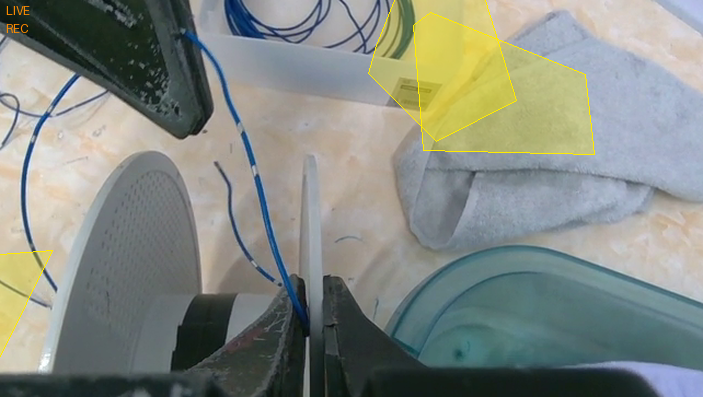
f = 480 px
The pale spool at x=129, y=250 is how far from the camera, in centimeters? Close to 15.3 centimetres.
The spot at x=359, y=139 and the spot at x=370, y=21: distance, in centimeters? approx 9.8 centimetres
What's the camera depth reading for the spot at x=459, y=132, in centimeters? Looks like 33.6 centimetres.
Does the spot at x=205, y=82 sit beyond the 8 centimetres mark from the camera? yep
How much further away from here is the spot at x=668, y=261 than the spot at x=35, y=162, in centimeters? 5.0 centimetres behind.
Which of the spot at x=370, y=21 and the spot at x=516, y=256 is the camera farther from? The spot at x=370, y=21.
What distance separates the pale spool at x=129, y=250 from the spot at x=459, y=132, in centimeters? Around 24.3 centimetres.
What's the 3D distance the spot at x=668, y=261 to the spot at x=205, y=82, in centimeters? roughly 36.0 centimetres
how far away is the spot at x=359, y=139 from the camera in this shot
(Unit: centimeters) Around 34.9 centimetres.
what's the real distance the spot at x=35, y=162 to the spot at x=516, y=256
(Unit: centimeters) 31.0 centimetres or so.
